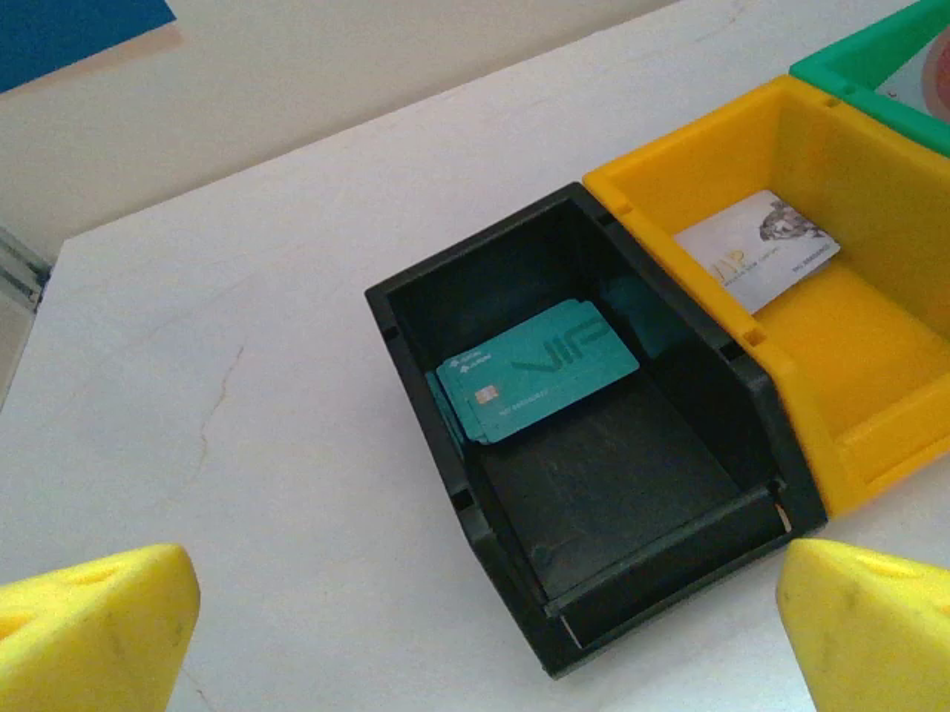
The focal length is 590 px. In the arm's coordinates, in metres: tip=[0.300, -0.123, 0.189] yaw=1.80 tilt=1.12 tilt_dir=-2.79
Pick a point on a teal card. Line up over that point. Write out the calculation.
Teal card: pixel (558, 356)
Where the gripper would land: (594, 706)
Offset right in the image ≈ 0.002 m
Offset up in the image ≈ 0.159 m
Image right, in the arm's axes = (cos(yaw), sin(yaw)) = (cos(1.80), sin(1.80)) = (-0.227, 0.974)
Image up, in the arm's axes = (-sin(yaw), cos(yaw)) = (-0.974, -0.227)
Move = offset right × image right + offset up × image up = 0.002 × (-0.227, 0.974) + 0.159 × (-0.974, -0.227) = (-0.155, -0.034) m
Target = tip + move = (0.300, -0.123) + (-0.155, -0.034) = (0.145, -0.157) m
Distance to move = √((-0.155)² + (-0.034)²) = 0.159 m
Already lined up (within 0.02 m)? 0.159 ≥ 0.02, so no
